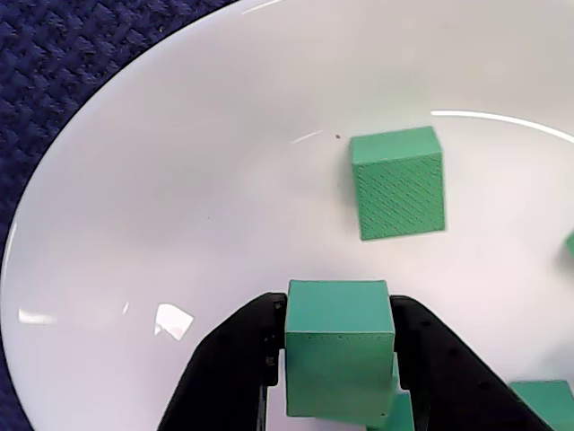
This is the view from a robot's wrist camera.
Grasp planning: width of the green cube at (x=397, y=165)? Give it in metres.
0.020 m
